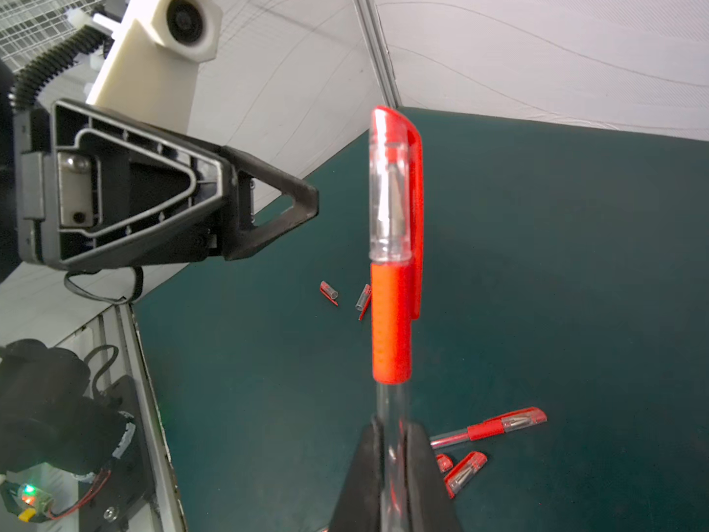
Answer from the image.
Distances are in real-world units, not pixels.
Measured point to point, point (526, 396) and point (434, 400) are 8.3 cm apart.
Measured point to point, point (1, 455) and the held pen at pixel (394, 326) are 44.9 cm apart.
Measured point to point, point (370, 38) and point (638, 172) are 61.8 cm apart.
